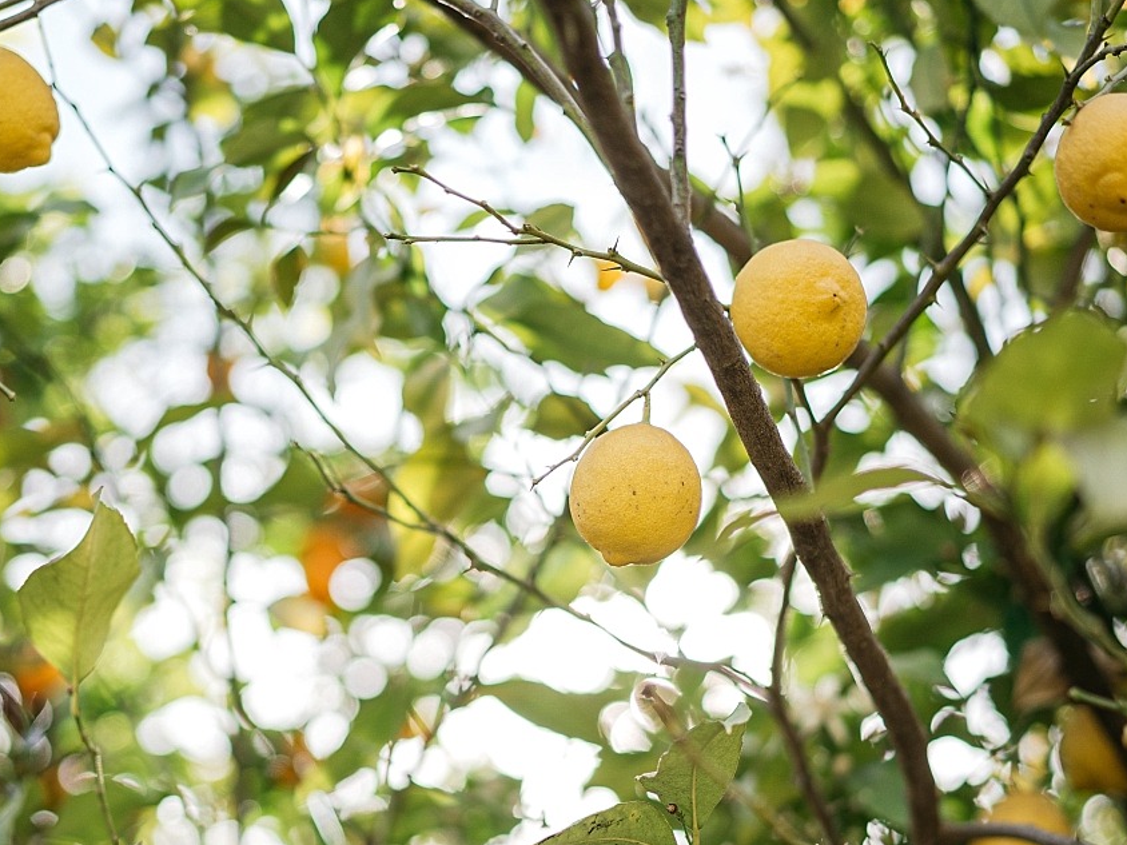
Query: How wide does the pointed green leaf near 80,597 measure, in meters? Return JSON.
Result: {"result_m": 0.040}
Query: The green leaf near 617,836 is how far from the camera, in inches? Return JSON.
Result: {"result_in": 28.9}
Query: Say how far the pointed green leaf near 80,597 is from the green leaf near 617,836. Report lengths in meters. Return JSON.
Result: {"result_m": 0.270}
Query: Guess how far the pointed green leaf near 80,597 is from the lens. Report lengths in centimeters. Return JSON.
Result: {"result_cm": 82.5}
